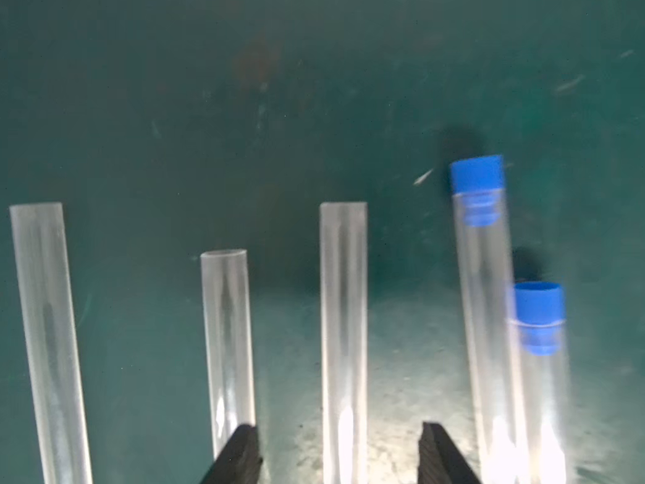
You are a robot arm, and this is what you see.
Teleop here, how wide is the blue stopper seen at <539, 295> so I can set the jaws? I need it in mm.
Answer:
Somewhere near 15 mm.
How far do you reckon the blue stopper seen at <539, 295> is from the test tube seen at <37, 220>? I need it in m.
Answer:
Estimated: 0.176 m.
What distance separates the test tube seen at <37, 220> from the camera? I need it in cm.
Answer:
It's 15.1 cm away.
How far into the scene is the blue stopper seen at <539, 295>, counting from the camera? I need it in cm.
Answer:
It's roughly 13.3 cm from the lens.
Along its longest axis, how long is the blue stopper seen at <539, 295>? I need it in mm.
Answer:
24 mm or so.
